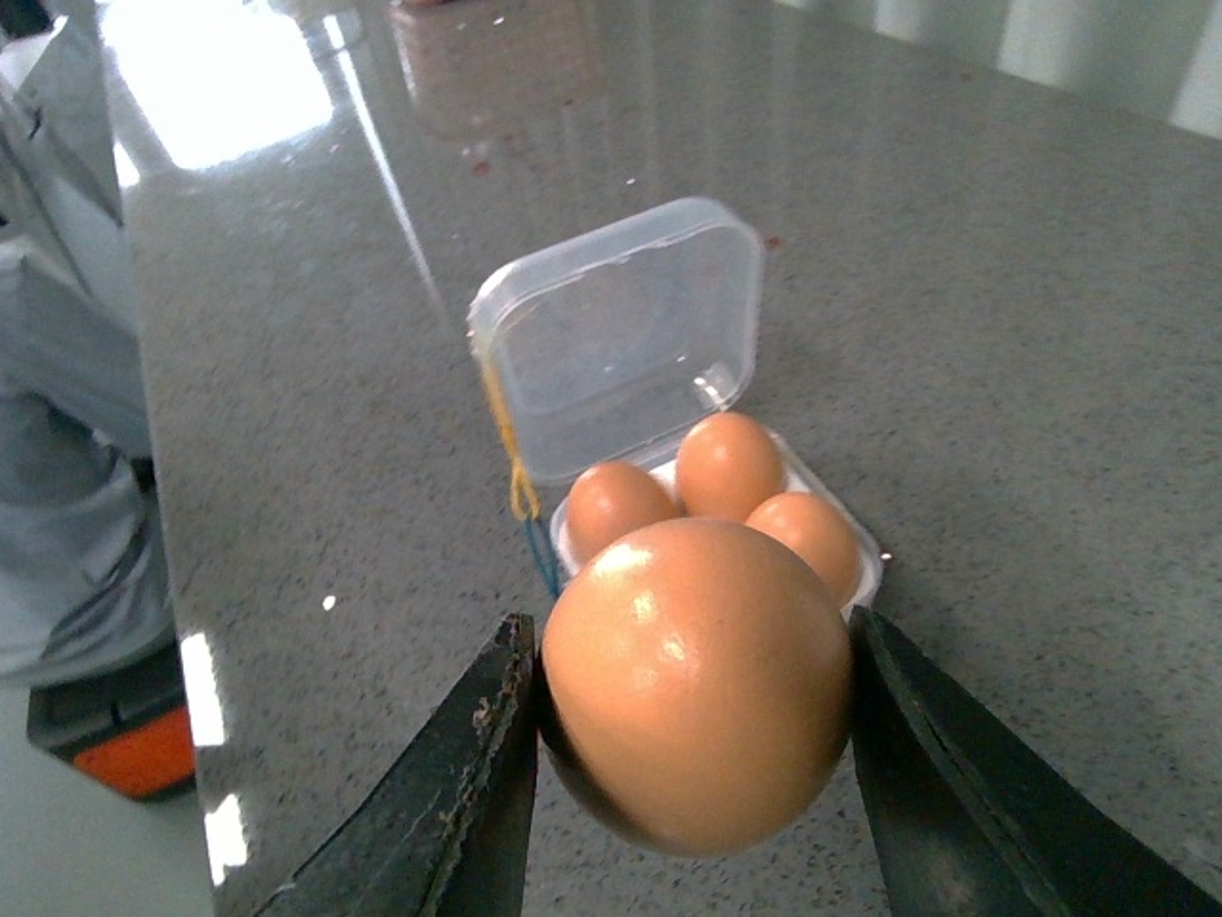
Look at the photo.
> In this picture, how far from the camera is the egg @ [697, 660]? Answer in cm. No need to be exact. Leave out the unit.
8
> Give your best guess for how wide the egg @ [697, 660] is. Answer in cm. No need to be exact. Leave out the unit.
4
